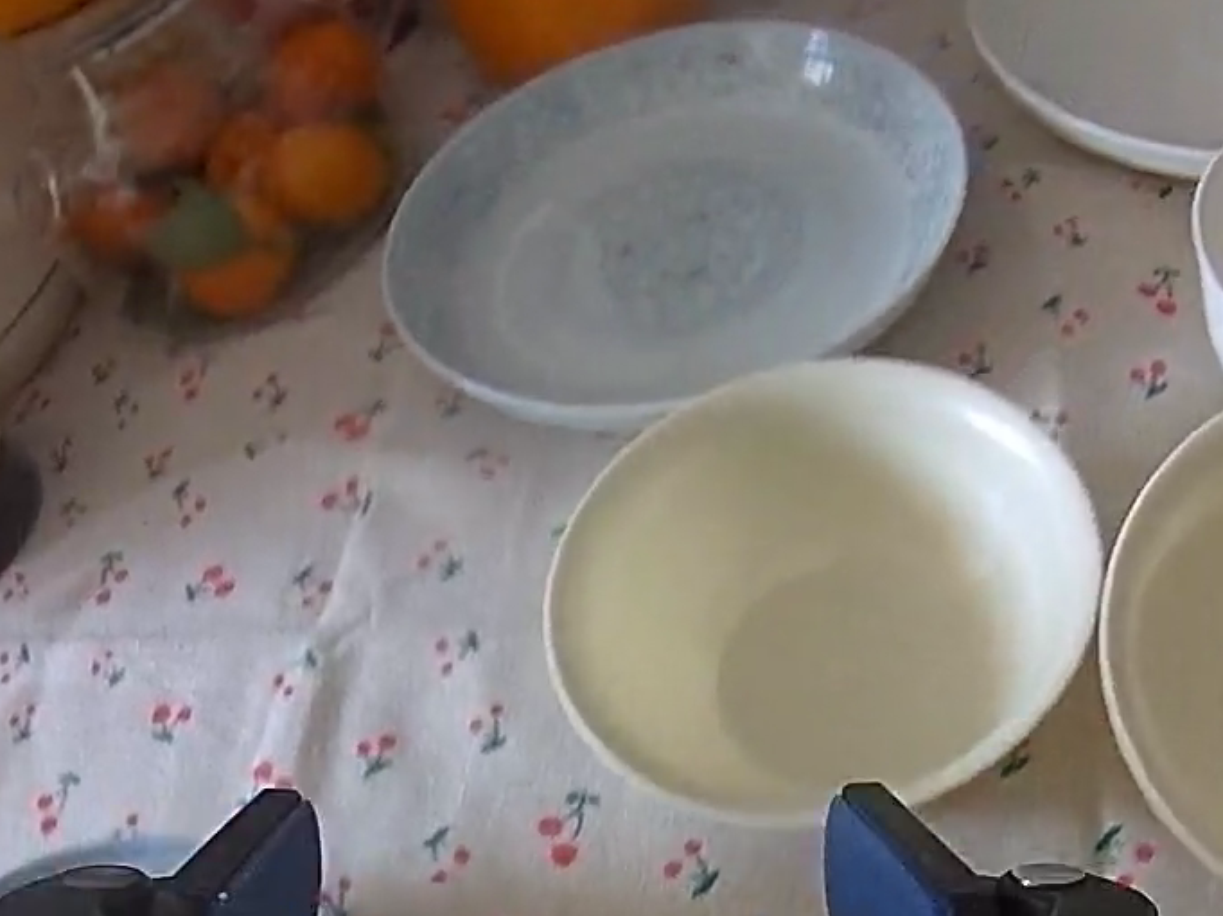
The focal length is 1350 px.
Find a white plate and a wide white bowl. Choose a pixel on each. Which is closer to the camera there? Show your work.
White plate: at (1153, 18), depth ~ 40.8 cm
Wide white bowl: at (843, 570), depth ~ 30.6 cm
Compare the depths: 30.6 < 40.8
Closer to the camera: wide white bowl
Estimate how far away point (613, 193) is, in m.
0.42
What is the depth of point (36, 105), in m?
0.40
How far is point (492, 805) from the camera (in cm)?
30.1
